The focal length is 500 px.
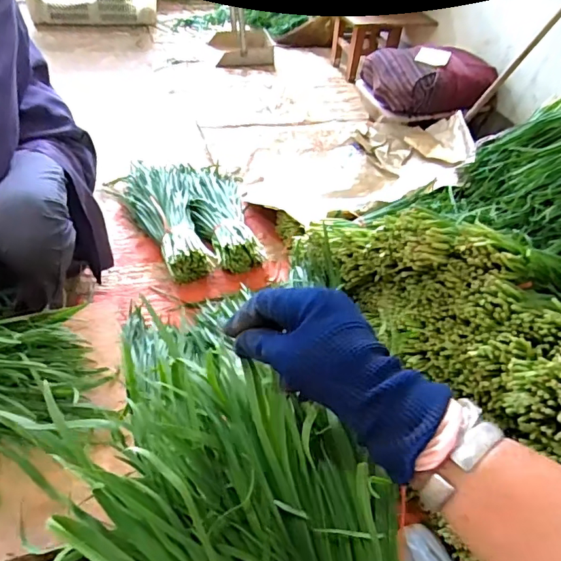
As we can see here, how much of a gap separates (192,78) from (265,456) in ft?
6.755

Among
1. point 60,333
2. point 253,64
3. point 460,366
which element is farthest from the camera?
point 253,64

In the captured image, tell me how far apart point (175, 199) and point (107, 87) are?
979 millimetres

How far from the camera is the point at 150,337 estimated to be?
39.70 inches

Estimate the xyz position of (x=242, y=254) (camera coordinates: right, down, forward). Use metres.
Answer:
(-0.093, -0.065, 1.224)

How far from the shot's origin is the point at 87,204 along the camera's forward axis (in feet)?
2.977

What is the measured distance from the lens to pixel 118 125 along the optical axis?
178.0 cm

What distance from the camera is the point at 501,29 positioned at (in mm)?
1722

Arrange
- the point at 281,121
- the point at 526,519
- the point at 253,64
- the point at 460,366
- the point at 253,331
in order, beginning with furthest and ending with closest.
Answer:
the point at 253,64 > the point at 281,121 > the point at 460,366 > the point at 253,331 > the point at 526,519

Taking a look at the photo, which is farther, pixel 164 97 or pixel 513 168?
pixel 164 97

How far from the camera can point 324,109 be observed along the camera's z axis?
6.613ft

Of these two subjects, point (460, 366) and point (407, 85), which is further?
point (407, 85)

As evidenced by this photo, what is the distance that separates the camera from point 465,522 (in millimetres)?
273

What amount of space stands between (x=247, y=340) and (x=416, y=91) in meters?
1.502

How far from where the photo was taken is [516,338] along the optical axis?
0.735 meters

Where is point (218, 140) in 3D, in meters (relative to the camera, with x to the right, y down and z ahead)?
(-0.221, -0.501, 1.778)

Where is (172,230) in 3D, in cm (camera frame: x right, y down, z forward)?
(-26.3, -12.2, 121.7)

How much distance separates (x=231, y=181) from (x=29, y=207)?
916mm

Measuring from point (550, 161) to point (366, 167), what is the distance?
574 millimetres

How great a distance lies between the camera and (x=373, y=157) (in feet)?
5.304

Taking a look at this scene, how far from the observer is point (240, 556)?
0.366 m

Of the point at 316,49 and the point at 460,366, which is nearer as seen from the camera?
the point at 460,366

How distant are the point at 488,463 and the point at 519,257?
0.628 m
